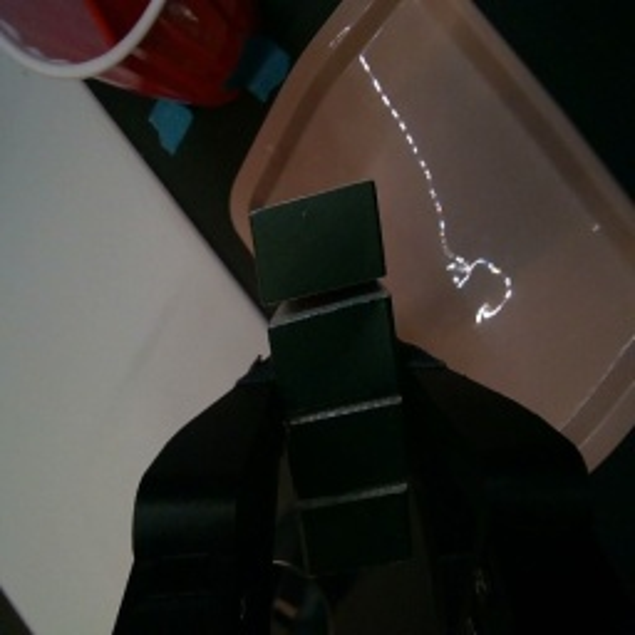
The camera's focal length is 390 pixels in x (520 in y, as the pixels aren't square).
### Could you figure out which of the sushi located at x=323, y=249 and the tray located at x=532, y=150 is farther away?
the tray

